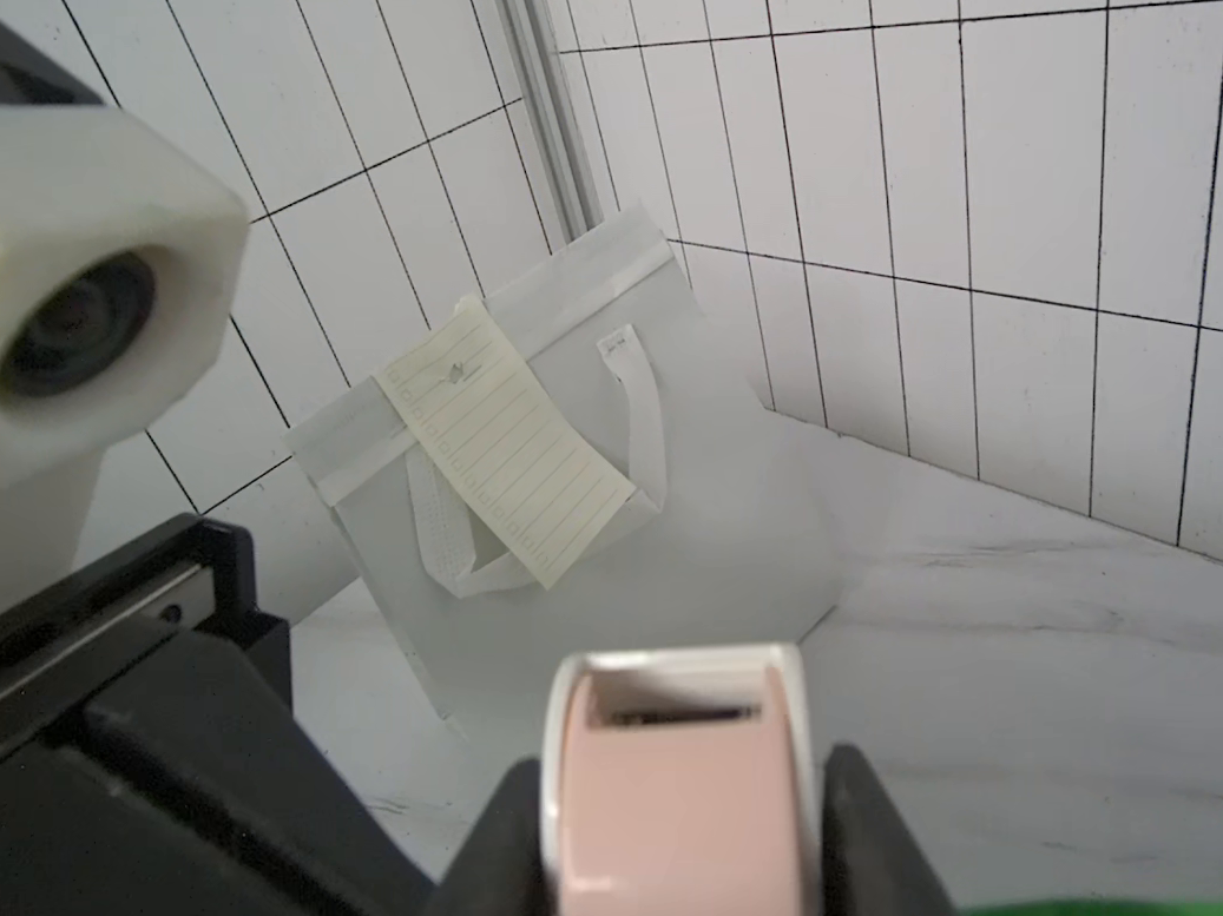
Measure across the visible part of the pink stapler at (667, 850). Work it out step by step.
Physical span ≈ 2.8 cm
Opposite edges: (539, 853), (821, 847)
Span in the image = √((821 − 539)² + (853 − 847)²) = 282 px
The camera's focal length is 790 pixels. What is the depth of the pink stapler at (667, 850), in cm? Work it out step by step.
Distance = focal length × physical span ÷ span in the image = 790 × 2.8 ÷ 282 = 7.8 cm
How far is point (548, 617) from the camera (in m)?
0.40
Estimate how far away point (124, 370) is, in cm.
9.3
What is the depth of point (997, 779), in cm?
39.3
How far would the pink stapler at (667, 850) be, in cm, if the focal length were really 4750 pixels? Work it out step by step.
Distance = focal length × physical span ÷ span in the image = 4750 × 2.8 ÷ 282 = 47.2 cm
